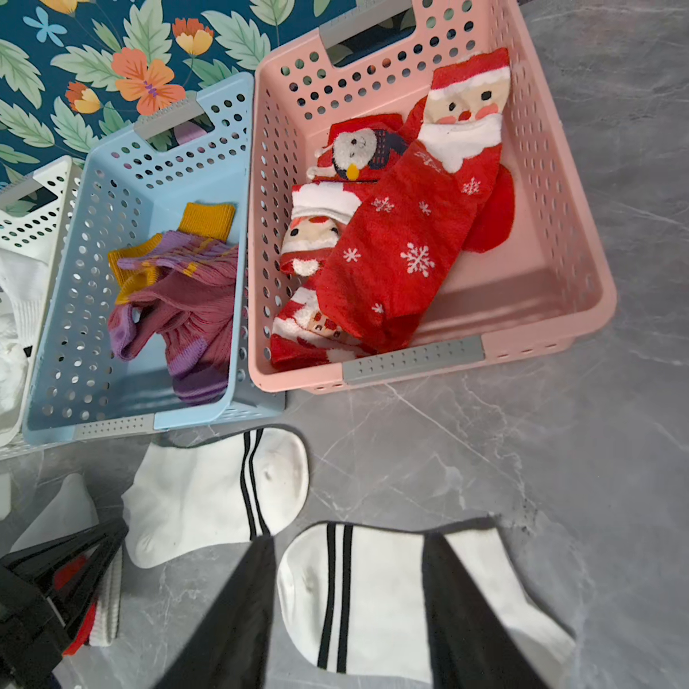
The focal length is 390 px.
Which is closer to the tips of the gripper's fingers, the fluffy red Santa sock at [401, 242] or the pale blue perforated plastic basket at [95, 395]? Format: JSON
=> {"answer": "fluffy red Santa sock"}
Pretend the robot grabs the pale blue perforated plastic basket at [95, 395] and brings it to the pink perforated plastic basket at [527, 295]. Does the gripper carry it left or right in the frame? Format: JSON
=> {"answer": "right"}
